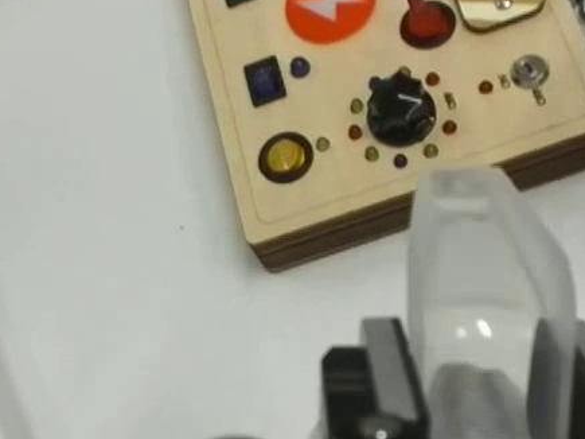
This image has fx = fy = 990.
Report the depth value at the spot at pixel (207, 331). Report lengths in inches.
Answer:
The spot at pixel (207, 331) sits 16.7 inches from the camera.
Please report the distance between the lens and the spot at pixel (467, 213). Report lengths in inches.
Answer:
The depth of the spot at pixel (467, 213) is 7.6 inches.
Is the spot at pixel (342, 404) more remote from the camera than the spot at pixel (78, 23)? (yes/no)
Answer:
no
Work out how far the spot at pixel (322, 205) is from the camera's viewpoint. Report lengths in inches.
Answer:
From where the picture was taken, the spot at pixel (322, 205) is about 15.9 inches away.
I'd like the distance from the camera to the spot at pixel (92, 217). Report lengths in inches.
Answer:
The camera's distance to the spot at pixel (92, 217) comes out to 18.4 inches.
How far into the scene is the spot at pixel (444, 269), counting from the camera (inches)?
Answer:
The range from the camera to the spot at pixel (444, 269) is 7.1 inches.
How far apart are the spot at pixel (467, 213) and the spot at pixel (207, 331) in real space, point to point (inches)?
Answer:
Measured in 3D, the distance from the spot at pixel (467, 213) to the spot at pixel (207, 331) is 9.7 inches.
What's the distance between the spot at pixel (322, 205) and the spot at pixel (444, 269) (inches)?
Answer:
The 3D distance between the spot at pixel (322, 205) and the spot at pixel (444, 269) comes to 8.8 inches.
